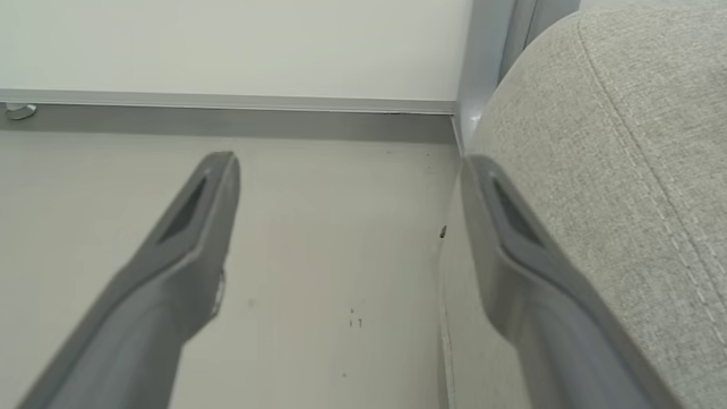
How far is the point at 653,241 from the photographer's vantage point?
185 mm

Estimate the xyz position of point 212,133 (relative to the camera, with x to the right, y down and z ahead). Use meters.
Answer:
(-0.185, -0.087, 0.669)

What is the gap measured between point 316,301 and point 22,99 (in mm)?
424

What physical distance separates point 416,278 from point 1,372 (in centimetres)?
36.3

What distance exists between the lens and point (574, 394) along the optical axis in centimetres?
7.0

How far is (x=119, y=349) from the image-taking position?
0.233 feet

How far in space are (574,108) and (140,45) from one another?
48.1cm

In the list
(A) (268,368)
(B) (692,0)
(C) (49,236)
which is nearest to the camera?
(B) (692,0)

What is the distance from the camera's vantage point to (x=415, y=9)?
0.546m

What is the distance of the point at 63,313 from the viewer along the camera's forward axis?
494mm

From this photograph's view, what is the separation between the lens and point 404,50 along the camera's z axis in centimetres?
58.0

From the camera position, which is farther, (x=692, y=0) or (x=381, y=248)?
(x=381, y=248)

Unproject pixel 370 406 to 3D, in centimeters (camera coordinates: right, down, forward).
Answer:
(0.5, 15.4, 45.8)

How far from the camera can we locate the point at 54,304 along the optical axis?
50.0 centimetres

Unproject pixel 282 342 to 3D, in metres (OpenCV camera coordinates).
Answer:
(-0.069, 0.116, 0.489)

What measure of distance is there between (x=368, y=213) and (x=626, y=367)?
52.6 cm

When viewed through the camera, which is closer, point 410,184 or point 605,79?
point 605,79

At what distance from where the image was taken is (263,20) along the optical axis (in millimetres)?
550

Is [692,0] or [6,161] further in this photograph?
[6,161]

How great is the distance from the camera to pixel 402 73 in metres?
0.601

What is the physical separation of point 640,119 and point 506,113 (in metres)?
0.090

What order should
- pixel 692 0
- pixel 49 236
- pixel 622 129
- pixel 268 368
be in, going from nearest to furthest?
pixel 622 129 < pixel 692 0 < pixel 268 368 < pixel 49 236

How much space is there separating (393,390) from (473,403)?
187 mm
